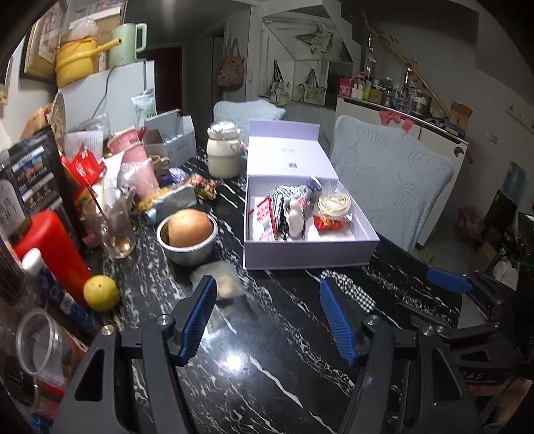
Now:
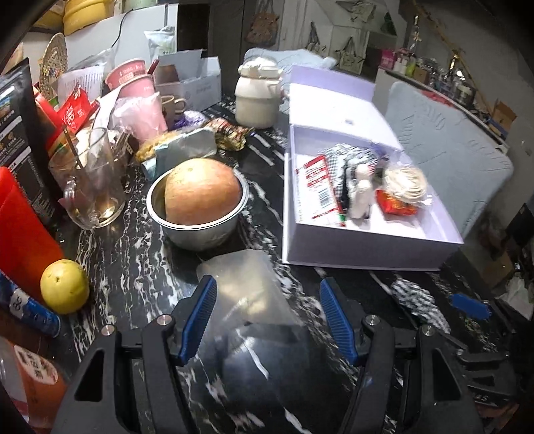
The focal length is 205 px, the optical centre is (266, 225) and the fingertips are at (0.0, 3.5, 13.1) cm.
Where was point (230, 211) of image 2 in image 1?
[206, 238]
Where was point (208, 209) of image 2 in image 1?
[194, 239]
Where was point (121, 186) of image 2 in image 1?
[132, 229]
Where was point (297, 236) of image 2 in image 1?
[249, 250]
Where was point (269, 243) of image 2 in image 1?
[235, 258]
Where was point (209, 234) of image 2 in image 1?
[196, 254]
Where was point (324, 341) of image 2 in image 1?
[272, 312]
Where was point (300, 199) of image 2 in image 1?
[253, 228]
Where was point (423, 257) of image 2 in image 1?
[350, 255]
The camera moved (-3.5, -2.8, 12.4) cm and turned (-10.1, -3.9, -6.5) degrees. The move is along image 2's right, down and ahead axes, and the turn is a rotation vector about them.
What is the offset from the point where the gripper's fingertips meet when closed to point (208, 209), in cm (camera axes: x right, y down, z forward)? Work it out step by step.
In image 1: (194, 239)
Lens distortion: small
With the camera's turn undone = (194, 239) rotated by (10.1, 3.9, 6.5) degrees = (210, 196)
Shift in y = 196 − 209 = -13 px
Pixels from centre = 196 − 225 = -29 px
Depth = (focal length × move down − pixels from centre × move ahead) ÷ shift = (205 × (-2.8) − (-29) × 12.4) ÷ (-13) = (-574 − (-359.6)) ÷ (-13) = -214.4 ÷ (-13) = 16.5 cm
Right of the camera = (x − centre x) × depth ÷ focal length = (208 − 266) × 16.5 ÷ 205 = -4.7 cm
Down from the camera = (y − centre y) × depth ÷ focal length = (209 − 225) × 16.5 ÷ 205 = -1.3 cm
From the fingertips = (right, down, depth) − fingertips = (-4.7, -1.3, 16.5) − (0.0, 3.5, 13.1) = (-4.7, -4.8, 3.4) cm
Between the fingers? no
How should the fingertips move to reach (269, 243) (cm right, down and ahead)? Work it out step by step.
In image 1: (235, 258)
Lens distortion: small
With the camera's turn undone = (235, 258) rotated by (10.1, 3.9, 6.5) degrees = (248, 219)
Shift in y = 219 − 243 = -24 px
Pixels from centre = 219 − 225 = -6 px
Depth = (focal length × move down − pixels from centre × move ahead) ÷ shift = (205 × (-2.8) − (-6) × 12.4) ÷ (-24) = (-574 − (-74.4)) ÷ (-24) = -499.6 ÷ (-24) = 20.8 cm
Right of the camera = (x − centre x) × depth ÷ focal length = (269 − 266) × 20.8 ÷ 205 = 0.3 cm
Down from the camera = (y − centre y) × depth ÷ focal length = (243 − 225) × 20.8 ÷ 205 = 1.8 cm
From the fingertips = (right, down, depth) − fingertips = (0.3, 1.8, 20.8) − (0.0, 3.5, 13.1) = (0.3, -1.7, 7.7) cm
Between the fingers? no
